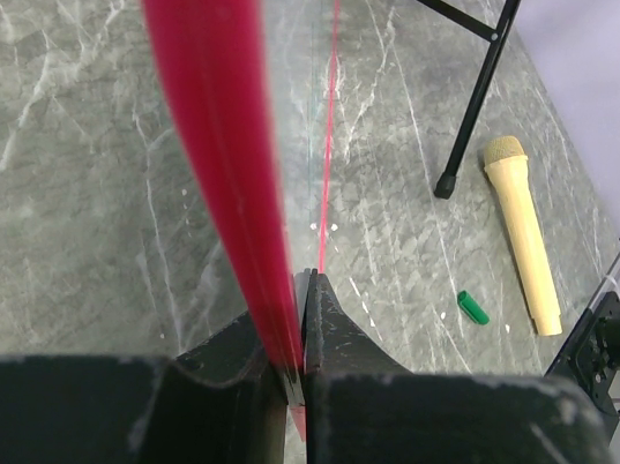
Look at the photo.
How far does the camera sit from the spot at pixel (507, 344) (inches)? 18.6 in.
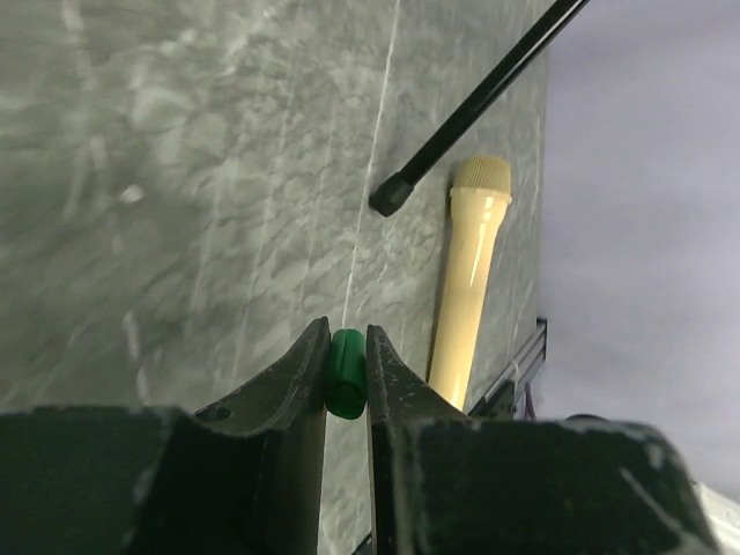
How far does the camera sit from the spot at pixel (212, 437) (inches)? 1.6 in.
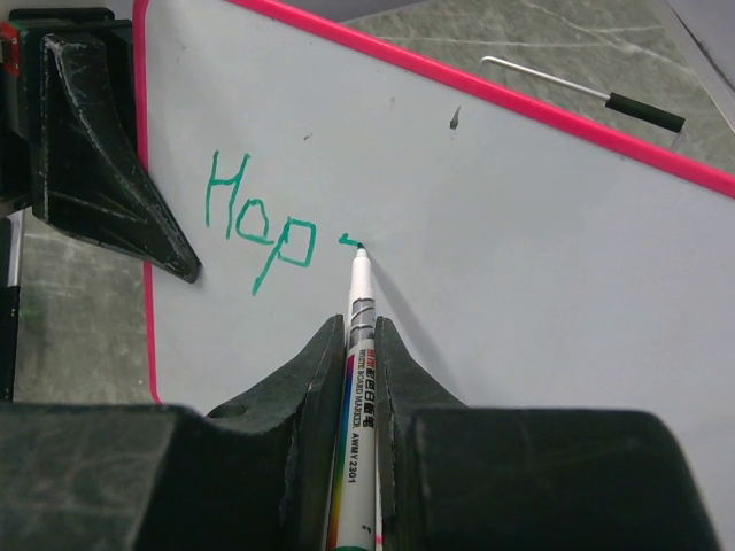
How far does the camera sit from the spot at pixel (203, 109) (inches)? 7.8 in.
